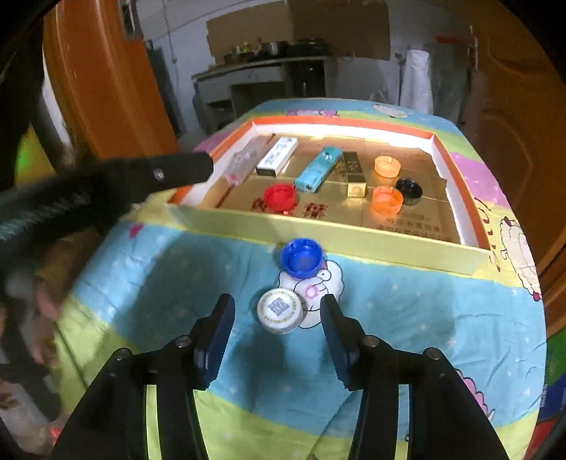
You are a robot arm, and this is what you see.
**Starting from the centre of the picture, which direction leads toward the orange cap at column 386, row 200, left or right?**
Right

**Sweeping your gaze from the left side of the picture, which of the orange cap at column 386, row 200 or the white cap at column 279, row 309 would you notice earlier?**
The white cap

